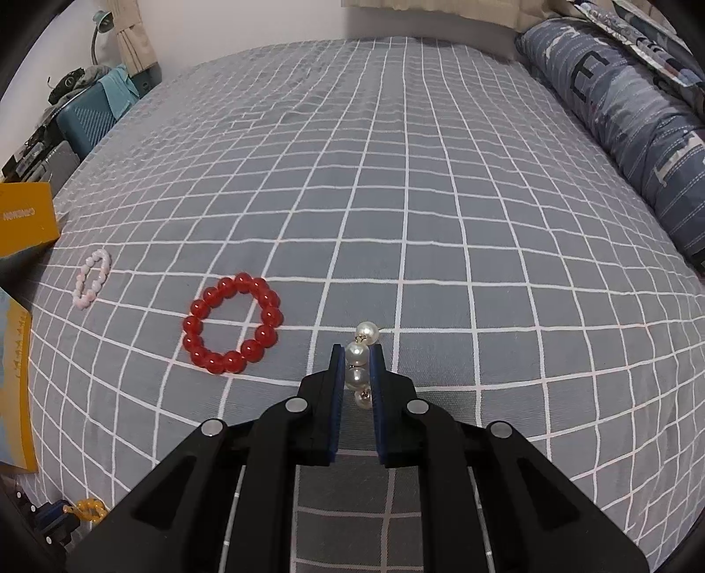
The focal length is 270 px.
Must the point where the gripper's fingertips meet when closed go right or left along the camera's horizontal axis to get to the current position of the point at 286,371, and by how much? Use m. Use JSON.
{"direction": "left", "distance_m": 0.045}

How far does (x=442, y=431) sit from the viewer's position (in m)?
0.07

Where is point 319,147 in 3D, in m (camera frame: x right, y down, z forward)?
(-0.050, -0.173, 0.302)

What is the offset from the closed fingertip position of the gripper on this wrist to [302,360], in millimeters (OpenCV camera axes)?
(-35, 7, 25)

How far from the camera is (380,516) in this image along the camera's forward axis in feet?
0.34

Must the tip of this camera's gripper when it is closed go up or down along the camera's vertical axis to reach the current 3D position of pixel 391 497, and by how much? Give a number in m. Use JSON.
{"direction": "down", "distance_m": 0.073}

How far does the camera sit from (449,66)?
510mm

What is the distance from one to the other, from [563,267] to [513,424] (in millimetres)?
145

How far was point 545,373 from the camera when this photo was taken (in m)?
0.14

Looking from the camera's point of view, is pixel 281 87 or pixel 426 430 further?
pixel 281 87

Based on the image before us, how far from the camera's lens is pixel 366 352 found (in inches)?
5.00

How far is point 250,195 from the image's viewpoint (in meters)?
0.25

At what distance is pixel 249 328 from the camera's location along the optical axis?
6.63 inches

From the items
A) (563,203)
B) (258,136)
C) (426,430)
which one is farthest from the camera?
(258,136)

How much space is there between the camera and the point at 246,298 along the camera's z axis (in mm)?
182

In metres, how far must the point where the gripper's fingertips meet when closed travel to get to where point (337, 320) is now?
0.05

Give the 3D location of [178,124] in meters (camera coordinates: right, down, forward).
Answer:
(-0.412, -0.369, 0.431)

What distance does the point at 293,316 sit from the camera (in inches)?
6.76

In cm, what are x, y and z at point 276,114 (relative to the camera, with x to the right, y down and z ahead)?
(-14.4, -29.7, 38.2)

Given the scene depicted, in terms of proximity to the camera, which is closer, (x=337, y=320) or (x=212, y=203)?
(x=337, y=320)

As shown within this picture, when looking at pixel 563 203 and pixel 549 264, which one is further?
pixel 563 203

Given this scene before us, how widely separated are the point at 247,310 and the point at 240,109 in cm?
47.6

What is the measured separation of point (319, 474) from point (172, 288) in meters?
0.18

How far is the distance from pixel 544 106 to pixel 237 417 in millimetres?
820

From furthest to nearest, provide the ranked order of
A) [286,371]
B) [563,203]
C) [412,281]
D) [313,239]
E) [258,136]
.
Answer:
[258,136] > [563,203] > [313,239] > [412,281] > [286,371]

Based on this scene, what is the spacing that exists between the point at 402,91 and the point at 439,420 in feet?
1.87

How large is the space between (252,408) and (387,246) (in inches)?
5.78
